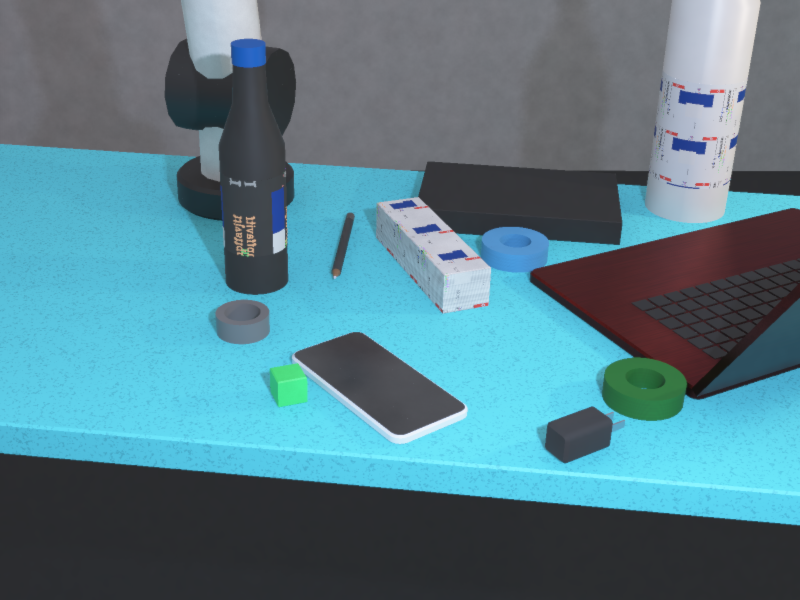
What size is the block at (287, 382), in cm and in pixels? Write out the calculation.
Physical size ≈ 3.2 cm
Opposite edges: (285, 365), (291, 404)
Size in the image = sqrt((291 - 285)^2 + (404 - 365)^2) = 39 px
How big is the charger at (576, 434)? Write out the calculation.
Physical size ≈ 5.4 cm
Opposite edges: (545, 447), (612, 421)
Size in the image = sqrt((612 - 545)^2 + (447 - 421)^2) = 72 px
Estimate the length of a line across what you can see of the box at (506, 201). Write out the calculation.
Physical size ≈ 21.4 cm
Opposite edges: (418, 196), (620, 209)
Size in the image = sqrt((620 - 418)^2 + (209 - 196)^2) = 202 px
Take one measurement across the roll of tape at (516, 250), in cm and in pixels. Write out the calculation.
Physical size ≈ 6.5 cm
Opposite edges: (481, 250), (547, 250)
Size in the image = 547 - 481 = 66 px
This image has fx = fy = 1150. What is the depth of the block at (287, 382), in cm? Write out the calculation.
Depth = focal length * physical size / size in the image = 1150 * 3.2 / 39 = 94.4 cm
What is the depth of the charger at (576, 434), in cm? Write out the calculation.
Depth = focal length * physical size / size in the image = 1150 * 5.4 / 72 = 86.2 cm
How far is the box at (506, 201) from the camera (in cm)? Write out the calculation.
Depth = focal length * physical size / size in the image = 1150 * 21.4 / 202 = 121.8 cm
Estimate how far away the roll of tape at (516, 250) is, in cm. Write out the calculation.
Depth = focal length * physical size / size in the image = 1150 * 6.5 / 66 = 113.3 cm
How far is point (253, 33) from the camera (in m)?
1.162
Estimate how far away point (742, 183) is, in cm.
388.8
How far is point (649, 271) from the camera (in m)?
1.115
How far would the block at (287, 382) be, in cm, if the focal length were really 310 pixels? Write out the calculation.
Depth = focal length * physical size / size in the image = 310 * 3.2 / 39 = 25.4 cm
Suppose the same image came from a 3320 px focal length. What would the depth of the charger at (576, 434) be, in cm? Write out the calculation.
Depth = focal length * physical size / size in the image = 3320 * 5.4 / 72 = 249.0 cm
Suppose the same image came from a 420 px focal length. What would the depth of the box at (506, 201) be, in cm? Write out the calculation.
Depth = focal length * physical size / size in the image = 420 * 21.4 / 202 = 44.5 cm
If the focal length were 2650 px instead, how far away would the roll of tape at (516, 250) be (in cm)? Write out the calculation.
Depth = focal length * physical size / size in the image = 2650 * 6.5 / 66 = 261.0 cm
